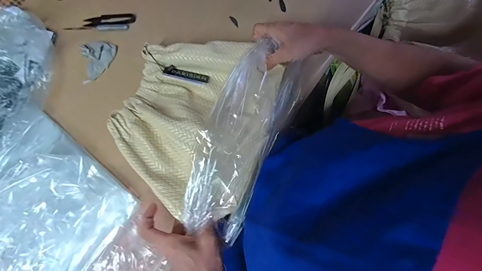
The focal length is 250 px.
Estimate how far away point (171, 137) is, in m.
0.36
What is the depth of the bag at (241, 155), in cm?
36.9
